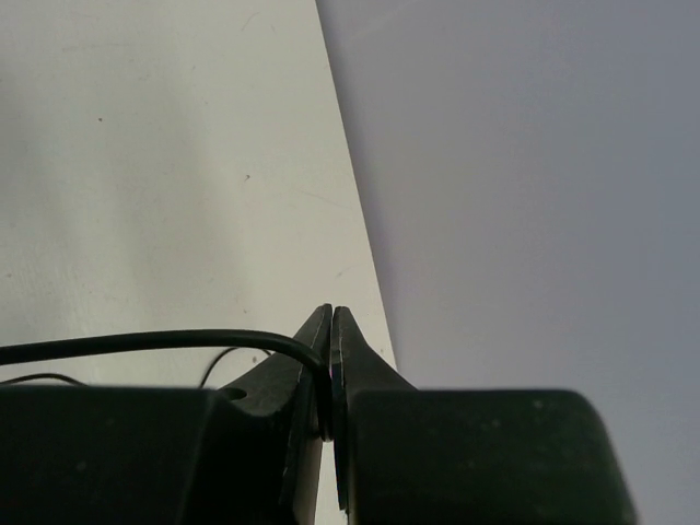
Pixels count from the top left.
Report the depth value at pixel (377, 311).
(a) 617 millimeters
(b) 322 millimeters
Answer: (a) 617 millimeters
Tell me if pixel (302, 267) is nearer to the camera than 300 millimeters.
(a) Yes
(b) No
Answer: (b) No
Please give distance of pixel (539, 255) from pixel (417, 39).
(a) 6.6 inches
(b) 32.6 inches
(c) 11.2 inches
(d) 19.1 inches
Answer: (c) 11.2 inches
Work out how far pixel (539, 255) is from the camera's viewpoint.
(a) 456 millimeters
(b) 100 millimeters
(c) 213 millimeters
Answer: (a) 456 millimeters
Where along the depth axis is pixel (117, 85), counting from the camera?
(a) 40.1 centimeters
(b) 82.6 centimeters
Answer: (a) 40.1 centimeters
